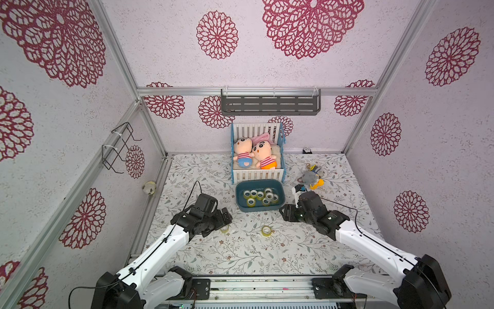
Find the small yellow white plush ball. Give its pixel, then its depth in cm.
(150, 187), 104.7 cm
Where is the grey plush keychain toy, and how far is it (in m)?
(308, 177), 1.036 m
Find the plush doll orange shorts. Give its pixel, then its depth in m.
(262, 152), 1.041 m
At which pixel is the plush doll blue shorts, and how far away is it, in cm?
(243, 148), 108.2 cm
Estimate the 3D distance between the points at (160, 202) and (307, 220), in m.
0.750
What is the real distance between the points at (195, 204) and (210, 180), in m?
0.478
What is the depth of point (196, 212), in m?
0.629
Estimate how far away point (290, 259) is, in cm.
82.9
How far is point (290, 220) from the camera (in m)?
0.732
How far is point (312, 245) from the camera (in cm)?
86.9
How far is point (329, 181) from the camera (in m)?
1.105
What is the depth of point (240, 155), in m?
1.076
